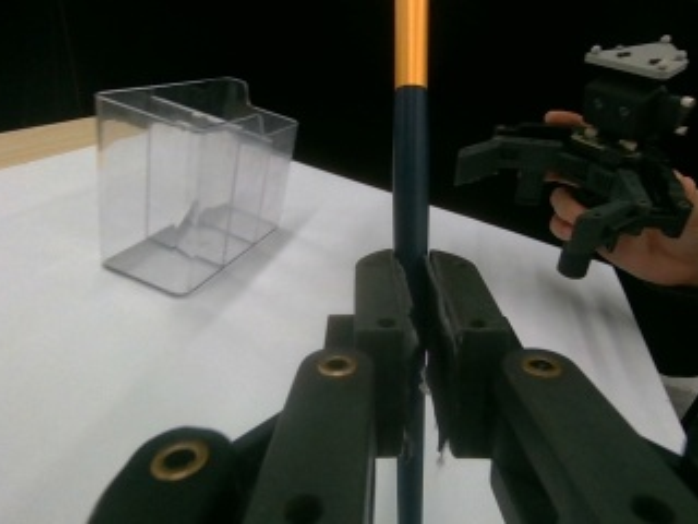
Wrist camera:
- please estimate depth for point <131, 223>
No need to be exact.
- about 26cm
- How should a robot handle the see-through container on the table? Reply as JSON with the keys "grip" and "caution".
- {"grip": "pinch one upright wall gently from above", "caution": "avoid squeezing hard, as the thin clear walls could crack or scratch"}
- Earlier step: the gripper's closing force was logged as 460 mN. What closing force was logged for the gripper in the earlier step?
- The logged closing force was 460 mN.
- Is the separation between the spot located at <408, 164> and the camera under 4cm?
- no
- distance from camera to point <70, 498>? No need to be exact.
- about 17cm
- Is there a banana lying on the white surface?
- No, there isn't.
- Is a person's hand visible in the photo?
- Yes, a hand can be seen on the right side.
